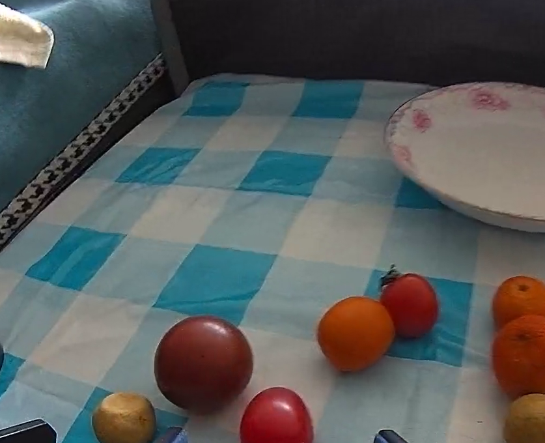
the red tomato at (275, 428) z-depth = 0.167 m
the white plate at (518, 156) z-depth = 0.309 m
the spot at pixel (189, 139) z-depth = 0.424 m
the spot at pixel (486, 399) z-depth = 0.182 m
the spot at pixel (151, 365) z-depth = 0.231 m
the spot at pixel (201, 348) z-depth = 0.192 m
